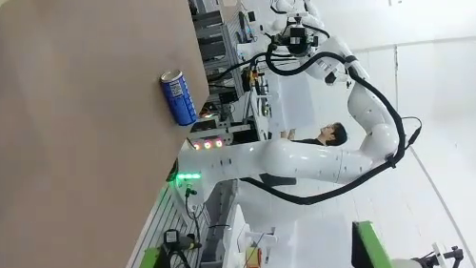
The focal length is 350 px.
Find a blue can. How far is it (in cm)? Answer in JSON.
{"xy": [174, 86], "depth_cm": 74.7}
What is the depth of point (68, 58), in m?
0.43
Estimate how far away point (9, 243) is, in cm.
27.3
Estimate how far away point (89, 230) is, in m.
0.43
